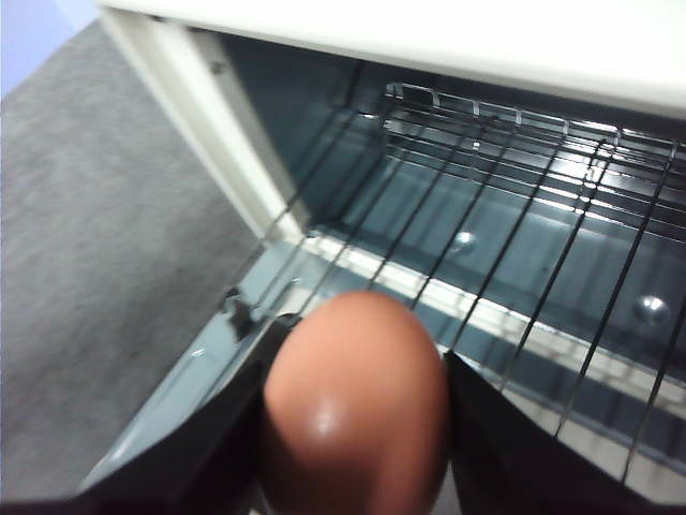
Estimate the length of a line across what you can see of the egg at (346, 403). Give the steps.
Physical span ~ 3.7 cm
Opposite edges: (265, 403), (447, 403)
Span in the image = 447 - 265 = 182 px
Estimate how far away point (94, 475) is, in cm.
28.5
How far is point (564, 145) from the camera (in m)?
0.28
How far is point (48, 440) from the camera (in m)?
0.31
